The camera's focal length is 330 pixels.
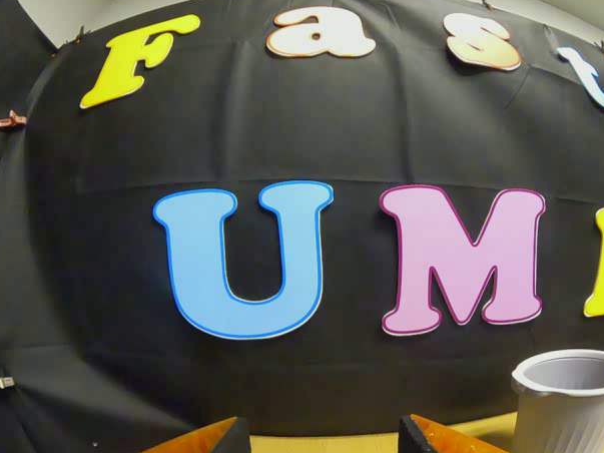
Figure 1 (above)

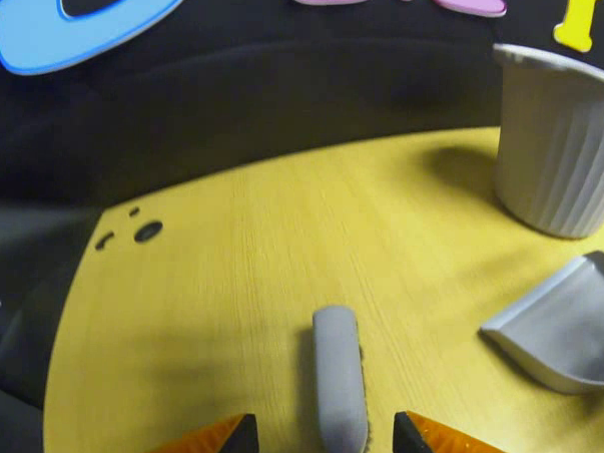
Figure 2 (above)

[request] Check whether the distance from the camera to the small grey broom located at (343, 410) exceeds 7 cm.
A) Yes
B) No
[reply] A
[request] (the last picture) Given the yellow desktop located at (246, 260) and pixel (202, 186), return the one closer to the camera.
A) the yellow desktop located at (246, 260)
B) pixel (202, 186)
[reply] A
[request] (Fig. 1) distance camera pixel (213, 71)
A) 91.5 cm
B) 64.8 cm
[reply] B
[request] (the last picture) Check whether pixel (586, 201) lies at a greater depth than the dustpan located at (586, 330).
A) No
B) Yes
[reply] B
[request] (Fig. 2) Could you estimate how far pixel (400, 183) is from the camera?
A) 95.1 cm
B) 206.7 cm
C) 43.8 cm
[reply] C
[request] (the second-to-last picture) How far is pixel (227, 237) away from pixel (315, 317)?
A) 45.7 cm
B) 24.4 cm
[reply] B
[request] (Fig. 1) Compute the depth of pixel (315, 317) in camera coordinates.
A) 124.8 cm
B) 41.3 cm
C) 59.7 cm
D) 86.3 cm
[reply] C
